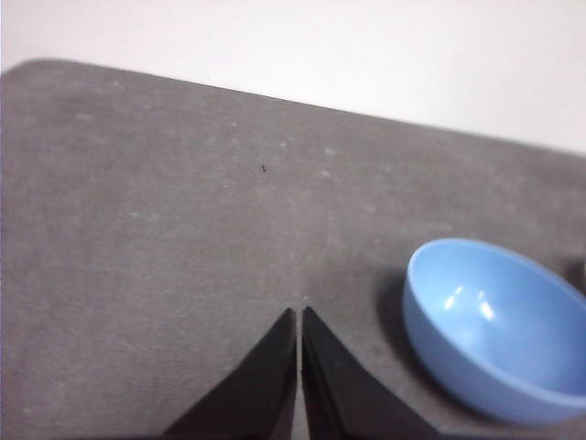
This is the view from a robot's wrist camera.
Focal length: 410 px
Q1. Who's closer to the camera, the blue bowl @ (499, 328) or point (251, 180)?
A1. the blue bowl @ (499, 328)

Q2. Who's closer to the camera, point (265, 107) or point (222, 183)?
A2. point (222, 183)

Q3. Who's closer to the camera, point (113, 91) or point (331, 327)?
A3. point (331, 327)

